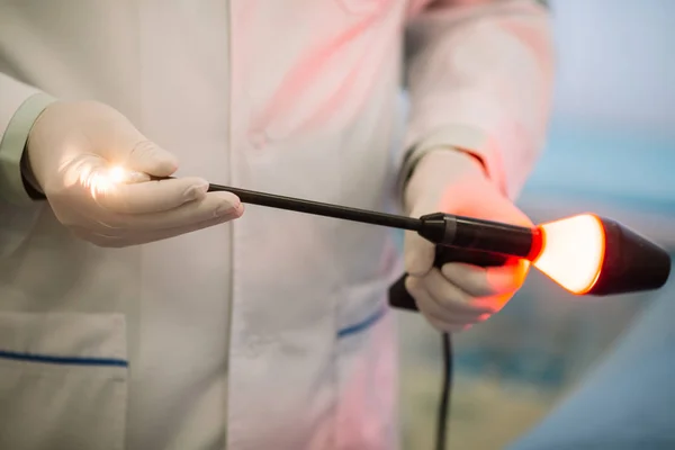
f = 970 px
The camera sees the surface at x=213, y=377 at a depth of 87.8 cm.
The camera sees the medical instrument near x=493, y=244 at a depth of 76.0 cm.
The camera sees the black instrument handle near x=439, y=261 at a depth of 85.1 cm.
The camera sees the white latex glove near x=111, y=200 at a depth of 73.4 cm.
